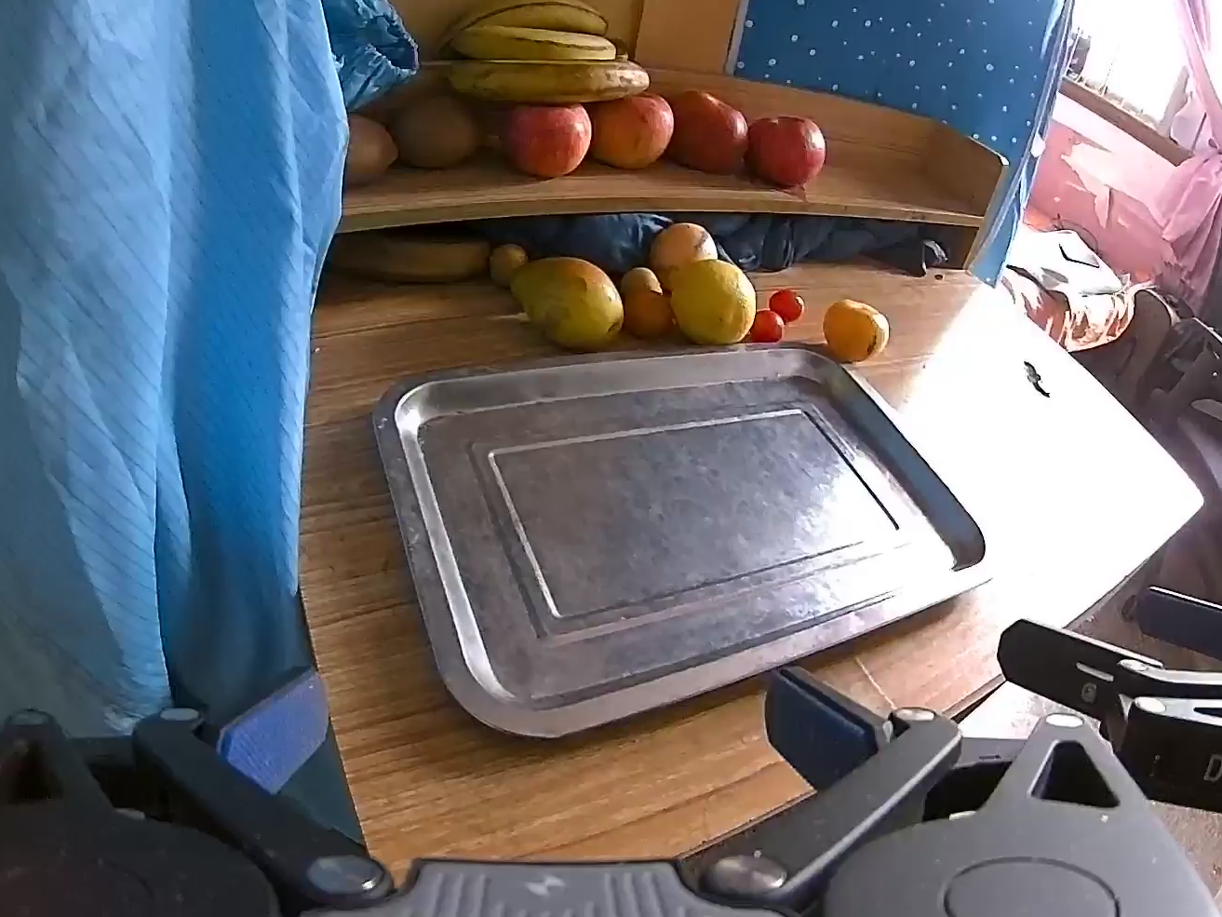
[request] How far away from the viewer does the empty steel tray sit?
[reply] 297 mm
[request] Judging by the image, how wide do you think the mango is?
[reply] 59 mm
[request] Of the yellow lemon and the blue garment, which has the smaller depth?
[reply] the blue garment
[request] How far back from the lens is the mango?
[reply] 369 mm
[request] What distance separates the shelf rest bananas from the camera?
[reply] 375 mm
